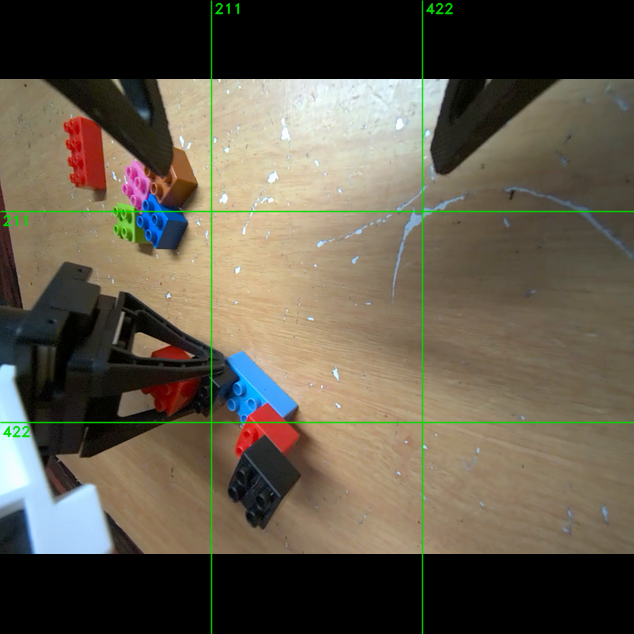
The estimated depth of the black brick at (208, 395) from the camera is 194 mm.
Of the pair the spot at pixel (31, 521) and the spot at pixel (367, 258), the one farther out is the spot at pixel (367, 258).
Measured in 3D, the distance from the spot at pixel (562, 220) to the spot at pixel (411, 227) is 61 mm.
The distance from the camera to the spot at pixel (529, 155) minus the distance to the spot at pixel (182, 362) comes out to -57 mm.
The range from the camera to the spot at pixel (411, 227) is 143 mm.
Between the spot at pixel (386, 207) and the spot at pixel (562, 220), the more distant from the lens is the spot at pixel (386, 207).
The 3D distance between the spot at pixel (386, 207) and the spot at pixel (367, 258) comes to 28 mm.
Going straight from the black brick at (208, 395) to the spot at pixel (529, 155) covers 222 mm.
